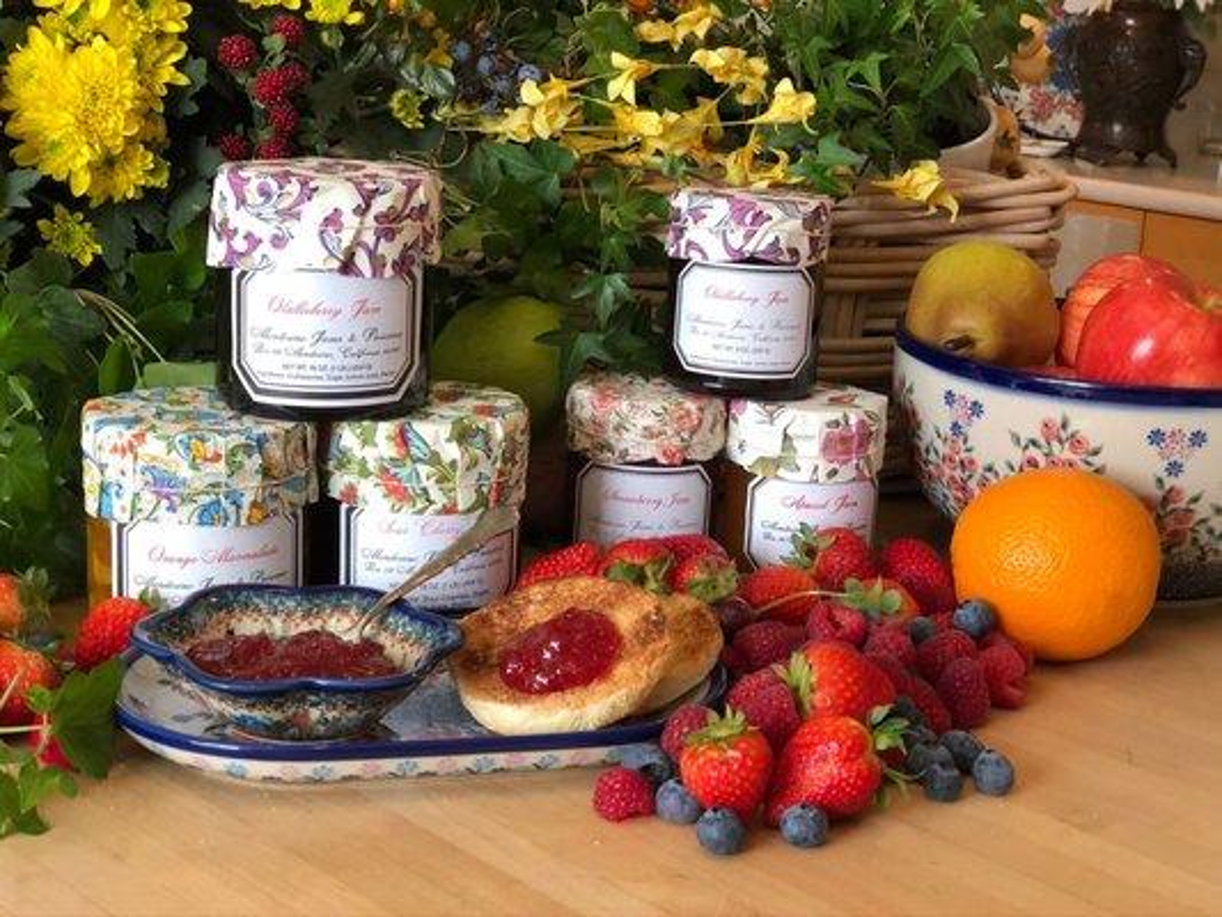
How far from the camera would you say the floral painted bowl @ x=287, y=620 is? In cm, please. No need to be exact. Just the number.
117
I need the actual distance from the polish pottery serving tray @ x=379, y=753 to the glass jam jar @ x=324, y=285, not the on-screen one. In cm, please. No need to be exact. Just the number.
21
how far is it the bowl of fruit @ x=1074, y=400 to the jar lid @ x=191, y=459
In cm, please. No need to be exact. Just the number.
40
